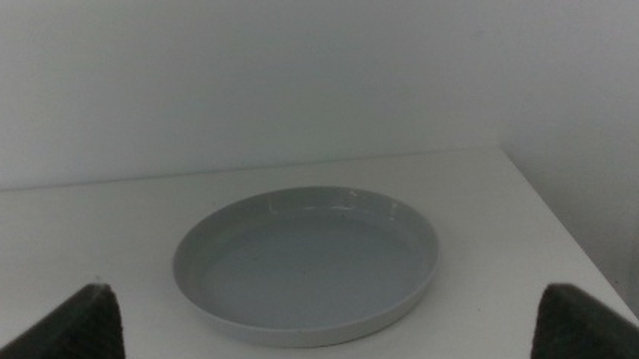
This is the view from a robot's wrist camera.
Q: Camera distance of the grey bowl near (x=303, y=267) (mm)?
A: 485 mm.
